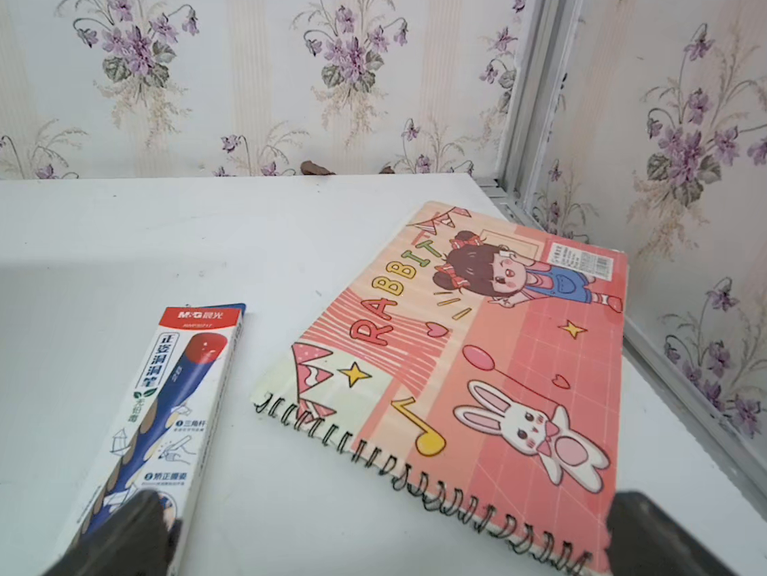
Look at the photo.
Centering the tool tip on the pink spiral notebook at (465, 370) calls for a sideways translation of 0.05 m to the right.
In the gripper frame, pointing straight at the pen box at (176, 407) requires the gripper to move down.
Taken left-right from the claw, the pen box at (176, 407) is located 0.11 m to the left.
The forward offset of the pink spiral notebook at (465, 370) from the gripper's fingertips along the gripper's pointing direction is 0.16 m.
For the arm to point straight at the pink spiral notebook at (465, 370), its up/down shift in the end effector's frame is 0.10 m down.
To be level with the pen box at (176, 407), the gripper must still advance 0.12 m.
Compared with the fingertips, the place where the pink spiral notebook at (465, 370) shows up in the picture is higher.
